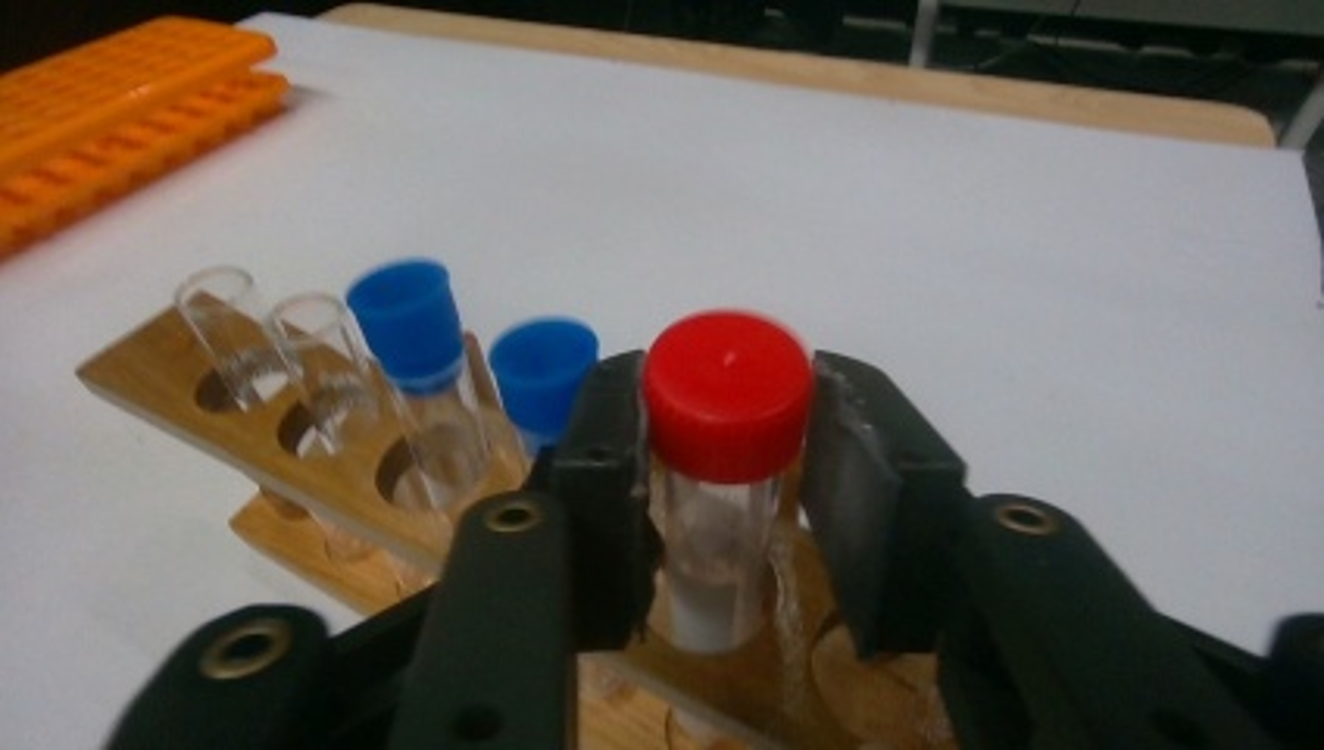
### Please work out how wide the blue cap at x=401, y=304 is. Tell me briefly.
The true width of the blue cap at x=401, y=304 is 15 mm.

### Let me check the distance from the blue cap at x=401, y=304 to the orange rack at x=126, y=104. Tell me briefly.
The blue cap at x=401, y=304 and the orange rack at x=126, y=104 are 414 mm apart.

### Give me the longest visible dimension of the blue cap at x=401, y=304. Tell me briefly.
The actual length of the blue cap at x=401, y=304 is close to 23 mm.

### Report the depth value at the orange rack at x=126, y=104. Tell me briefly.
The distance from the camera to the orange rack at x=126, y=104 is 391 mm.

